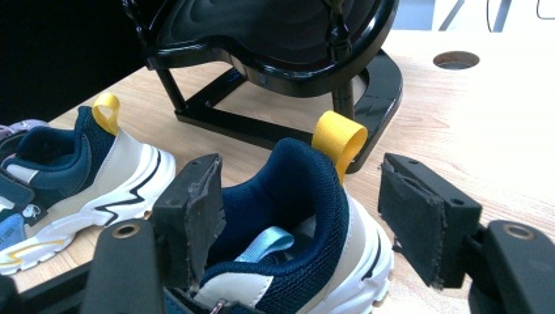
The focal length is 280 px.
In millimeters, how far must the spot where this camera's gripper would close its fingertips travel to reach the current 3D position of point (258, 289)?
47

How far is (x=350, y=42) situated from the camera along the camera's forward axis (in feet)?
0.620

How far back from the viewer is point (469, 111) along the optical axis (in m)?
0.280

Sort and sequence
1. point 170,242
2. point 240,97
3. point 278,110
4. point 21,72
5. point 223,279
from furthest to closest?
point 21,72 → point 240,97 → point 278,110 → point 223,279 → point 170,242

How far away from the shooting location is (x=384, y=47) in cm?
41.4

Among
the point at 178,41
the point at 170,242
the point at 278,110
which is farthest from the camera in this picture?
the point at 278,110

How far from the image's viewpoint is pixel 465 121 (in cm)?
27.2

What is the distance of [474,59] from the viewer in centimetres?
34.7

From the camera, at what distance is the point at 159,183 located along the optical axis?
0.893ft

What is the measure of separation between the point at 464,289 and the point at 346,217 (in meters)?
0.102

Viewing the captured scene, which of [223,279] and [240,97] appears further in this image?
[240,97]

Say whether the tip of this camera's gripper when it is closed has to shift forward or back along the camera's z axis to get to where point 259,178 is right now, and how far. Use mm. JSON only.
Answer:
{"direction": "forward", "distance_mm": 51}

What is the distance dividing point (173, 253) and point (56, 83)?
0.695 meters

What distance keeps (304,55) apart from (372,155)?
11.6 centimetres

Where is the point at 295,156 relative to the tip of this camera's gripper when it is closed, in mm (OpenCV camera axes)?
(0, -9, 28)

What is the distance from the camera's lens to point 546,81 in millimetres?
287

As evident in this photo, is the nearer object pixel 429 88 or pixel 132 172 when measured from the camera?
pixel 132 172

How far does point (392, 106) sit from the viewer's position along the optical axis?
29.7 cm

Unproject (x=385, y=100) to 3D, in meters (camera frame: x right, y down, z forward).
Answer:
(0.118, -0.062, 0.305)

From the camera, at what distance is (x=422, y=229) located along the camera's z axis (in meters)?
0.078

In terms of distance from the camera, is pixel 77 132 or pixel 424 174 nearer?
pixel 424 174

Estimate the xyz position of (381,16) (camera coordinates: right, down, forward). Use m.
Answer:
(0.073, -0.098, 0.195)

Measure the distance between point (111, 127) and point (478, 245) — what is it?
26.6 centimetres

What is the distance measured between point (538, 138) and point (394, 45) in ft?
0.768

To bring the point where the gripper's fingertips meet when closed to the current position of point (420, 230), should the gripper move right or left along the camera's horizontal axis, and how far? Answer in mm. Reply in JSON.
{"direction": "right", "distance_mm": 31}

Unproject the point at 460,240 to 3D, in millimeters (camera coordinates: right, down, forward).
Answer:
(46, 21, 70)

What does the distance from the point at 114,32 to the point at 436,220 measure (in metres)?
0.768
